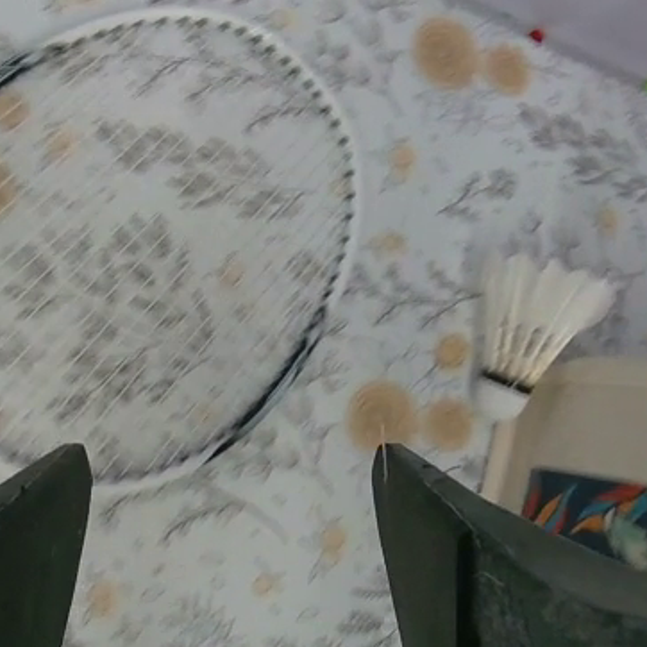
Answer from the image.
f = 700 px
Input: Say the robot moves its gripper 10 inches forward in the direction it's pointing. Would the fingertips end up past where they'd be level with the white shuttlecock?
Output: Yes
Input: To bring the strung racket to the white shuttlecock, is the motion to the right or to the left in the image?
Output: Right
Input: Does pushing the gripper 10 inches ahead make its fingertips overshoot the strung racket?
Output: Yes
